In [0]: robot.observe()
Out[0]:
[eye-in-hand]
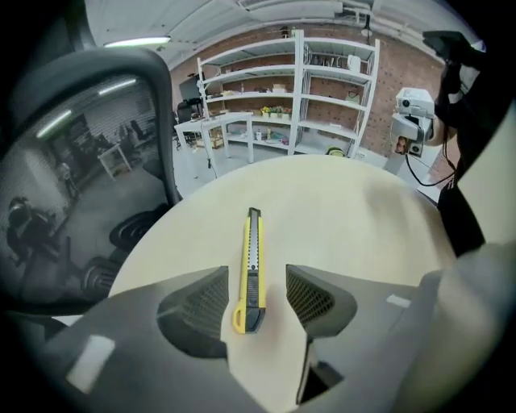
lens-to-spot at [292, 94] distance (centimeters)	137
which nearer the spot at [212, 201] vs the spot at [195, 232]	spot at [195, 232]
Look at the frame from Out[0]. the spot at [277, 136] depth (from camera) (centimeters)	216
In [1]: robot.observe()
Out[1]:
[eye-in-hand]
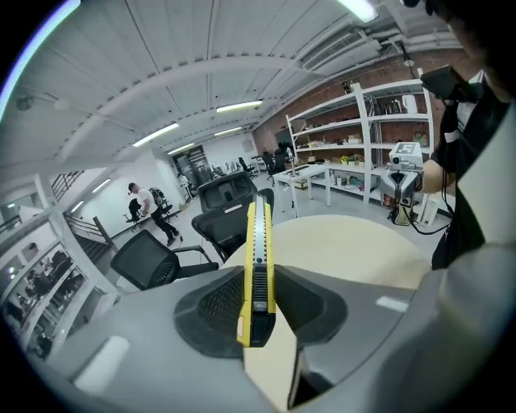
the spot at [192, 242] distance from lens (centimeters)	243
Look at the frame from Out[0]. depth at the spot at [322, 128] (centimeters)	153
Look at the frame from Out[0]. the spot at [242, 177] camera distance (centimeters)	29
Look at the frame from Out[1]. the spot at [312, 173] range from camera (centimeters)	178
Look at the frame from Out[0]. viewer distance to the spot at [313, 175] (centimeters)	29
